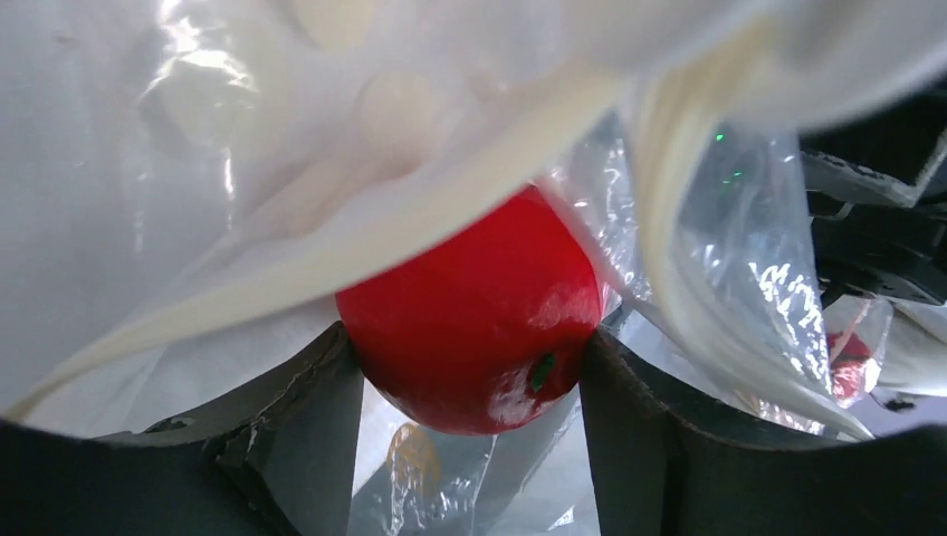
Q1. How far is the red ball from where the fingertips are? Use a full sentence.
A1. The gap between the jaw tips and the red ball is about 42 mm.

